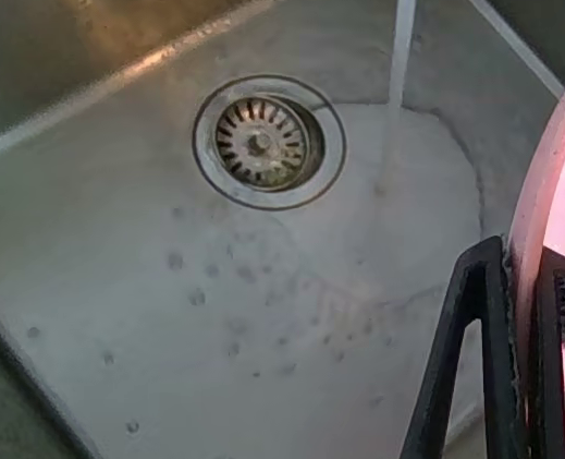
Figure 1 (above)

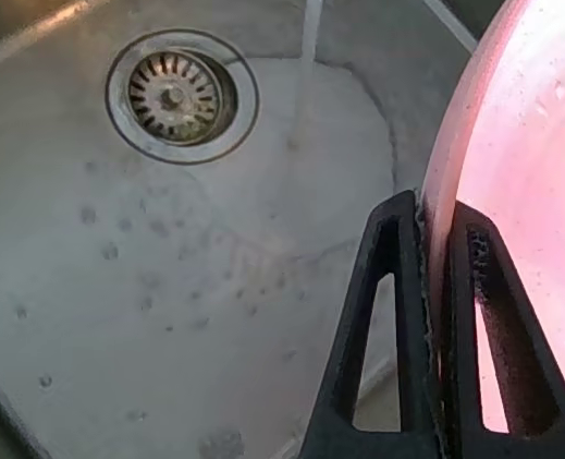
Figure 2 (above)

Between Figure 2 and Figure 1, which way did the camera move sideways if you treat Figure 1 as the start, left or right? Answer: right
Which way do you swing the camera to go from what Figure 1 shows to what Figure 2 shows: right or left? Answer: right
